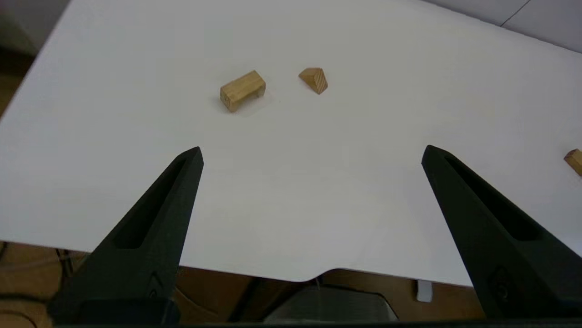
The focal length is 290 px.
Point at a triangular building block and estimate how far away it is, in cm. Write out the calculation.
Location: (314, 79)
Opposite edges: (306, 68), (326, 88)
Apparent span = sqrt((326 - 306)^2 + (88 - 68)^2) = 28 px
Real span ≈ 4.5 cm
Distance from the camera = focal length * real span / apparent span = 290 * 4.5 / 28 = 46.6 cm
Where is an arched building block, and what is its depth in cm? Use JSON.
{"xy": [242, 89], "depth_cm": 40.8}
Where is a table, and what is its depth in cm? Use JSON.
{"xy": [291, 191], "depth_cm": 40.8}
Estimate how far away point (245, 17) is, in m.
0.493
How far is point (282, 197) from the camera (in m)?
0.402
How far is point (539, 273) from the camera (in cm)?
6.8
